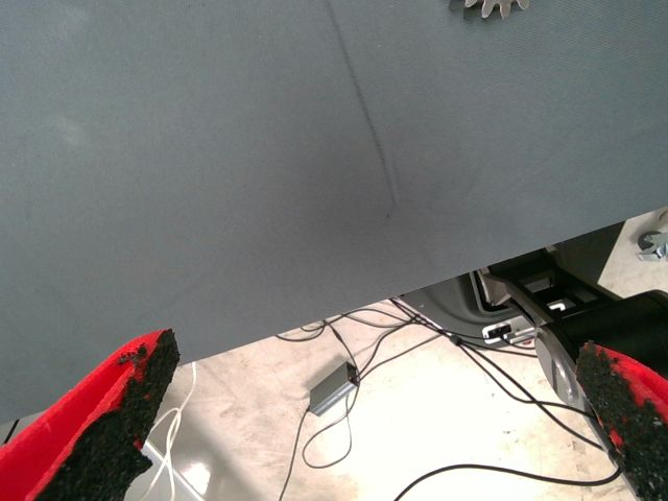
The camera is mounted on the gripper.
the depth at point (355, 320) (cm)? Number only.
145

What depth does the camera see point (99, 243) at (cm)? Number only.
28

Tell me the distance between the camera and point (174, 258). (in cm) Number only.
29

Judging from the image, how far is point (189, 27) from point (342, 168) (cm)? Number only.
12

How far is point (483, 49) from where the picture was taken (cm)? Number only.
23

Depth estimate for point (517, 49), please. (in cm) Number only.
23

For my depth test, please say which of point (189, 27) and point (342, 168) is the farther object.
point (342, 168)

